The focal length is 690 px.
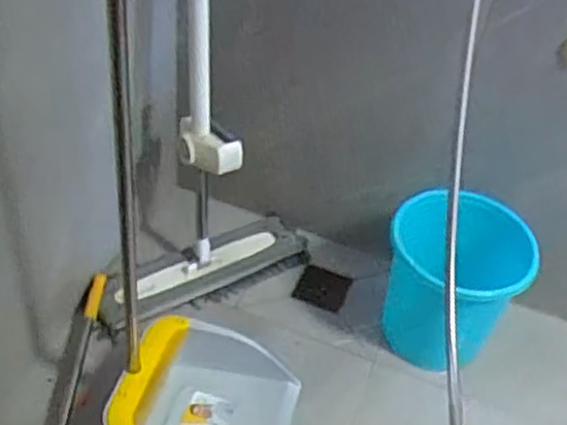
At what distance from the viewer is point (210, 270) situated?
4.214ft

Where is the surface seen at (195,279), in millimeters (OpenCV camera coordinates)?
(-161, 121, 1267)

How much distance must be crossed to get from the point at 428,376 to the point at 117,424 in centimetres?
53.1

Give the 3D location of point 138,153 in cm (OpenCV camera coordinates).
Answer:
(-26.5, -10.9, 127.0)

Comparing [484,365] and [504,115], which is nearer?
[504,115]

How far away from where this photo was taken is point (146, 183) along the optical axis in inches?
52.02

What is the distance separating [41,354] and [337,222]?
24.72 inches

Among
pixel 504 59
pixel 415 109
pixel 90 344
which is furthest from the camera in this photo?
pixel 415 109

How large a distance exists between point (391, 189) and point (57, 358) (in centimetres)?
71.2

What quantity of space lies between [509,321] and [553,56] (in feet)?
1.549

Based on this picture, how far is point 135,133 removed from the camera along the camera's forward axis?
3.999 feet

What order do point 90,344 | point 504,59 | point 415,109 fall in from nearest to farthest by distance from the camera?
point 504,59, point 90,344, point 415,109

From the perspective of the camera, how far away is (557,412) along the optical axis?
3.777ft

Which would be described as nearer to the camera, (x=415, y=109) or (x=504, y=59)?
(x=504, y=59)

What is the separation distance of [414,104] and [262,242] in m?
0.387

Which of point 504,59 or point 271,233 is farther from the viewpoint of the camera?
point 271,233

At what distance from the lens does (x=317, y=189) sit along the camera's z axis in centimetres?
135.5

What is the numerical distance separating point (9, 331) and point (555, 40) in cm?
91.3

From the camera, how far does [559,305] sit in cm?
123.4

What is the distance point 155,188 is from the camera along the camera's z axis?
52.83 inches

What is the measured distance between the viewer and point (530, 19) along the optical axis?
37.72 inches

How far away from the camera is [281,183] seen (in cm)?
130.8

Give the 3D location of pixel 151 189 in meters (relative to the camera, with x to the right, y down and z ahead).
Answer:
(-0.255, -0.045, 1.335)
